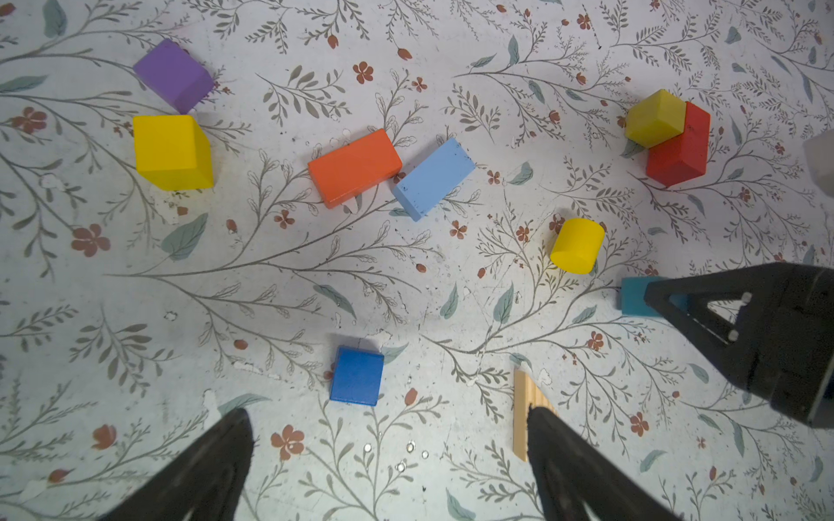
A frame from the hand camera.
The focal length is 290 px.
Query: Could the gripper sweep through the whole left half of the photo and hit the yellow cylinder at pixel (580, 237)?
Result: No
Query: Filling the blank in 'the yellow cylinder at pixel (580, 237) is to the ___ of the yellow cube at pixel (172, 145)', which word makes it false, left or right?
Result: Left
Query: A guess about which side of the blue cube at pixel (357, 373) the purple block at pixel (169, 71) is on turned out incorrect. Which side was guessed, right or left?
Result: Right
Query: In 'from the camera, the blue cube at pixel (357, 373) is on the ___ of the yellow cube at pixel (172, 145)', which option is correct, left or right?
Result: Right
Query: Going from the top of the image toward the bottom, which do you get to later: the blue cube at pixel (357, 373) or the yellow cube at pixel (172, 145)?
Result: The blue cube
